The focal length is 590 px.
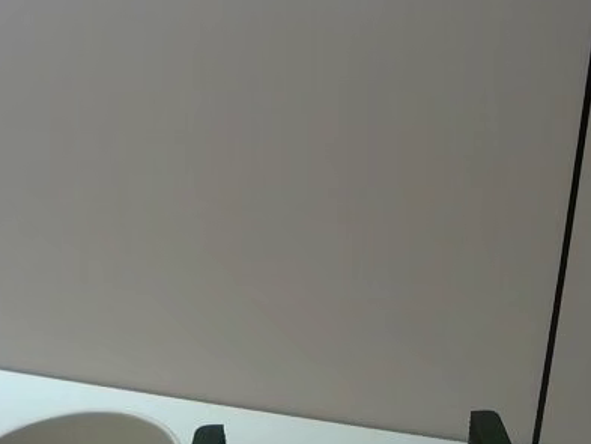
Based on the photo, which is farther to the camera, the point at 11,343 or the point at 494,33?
the point at 11,343

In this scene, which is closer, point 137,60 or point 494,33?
point 494,33

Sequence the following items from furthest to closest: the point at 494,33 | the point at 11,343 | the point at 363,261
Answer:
the point at 11,343 > the point at 363,261 > the point at 494,33

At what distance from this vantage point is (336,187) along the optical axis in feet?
1.236

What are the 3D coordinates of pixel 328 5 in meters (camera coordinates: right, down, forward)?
(0.019, -0.124, 0.346)

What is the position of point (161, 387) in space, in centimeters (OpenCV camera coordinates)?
(-10.6, 13.2, 47.2)

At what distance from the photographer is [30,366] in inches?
20.03

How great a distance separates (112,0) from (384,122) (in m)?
0.191

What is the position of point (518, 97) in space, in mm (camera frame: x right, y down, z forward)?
(124, -69, 325)

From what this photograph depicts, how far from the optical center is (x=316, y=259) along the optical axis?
0.396m

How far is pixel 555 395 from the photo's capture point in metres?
0.368

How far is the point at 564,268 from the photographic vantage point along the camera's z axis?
1.129 feet

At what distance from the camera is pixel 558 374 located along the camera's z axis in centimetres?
36.4

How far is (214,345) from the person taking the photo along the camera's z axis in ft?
1.458

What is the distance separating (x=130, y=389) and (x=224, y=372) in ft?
0.294

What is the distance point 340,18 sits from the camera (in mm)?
346

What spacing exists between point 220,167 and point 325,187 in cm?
7.3

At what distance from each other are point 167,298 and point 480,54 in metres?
0.274

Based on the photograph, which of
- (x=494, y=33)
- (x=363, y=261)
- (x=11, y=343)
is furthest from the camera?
(x=11, y=343)

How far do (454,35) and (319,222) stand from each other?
0.456 feet

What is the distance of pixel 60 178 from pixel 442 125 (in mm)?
277

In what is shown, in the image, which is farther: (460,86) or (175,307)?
(175,307)

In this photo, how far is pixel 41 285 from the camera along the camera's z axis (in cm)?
48.0
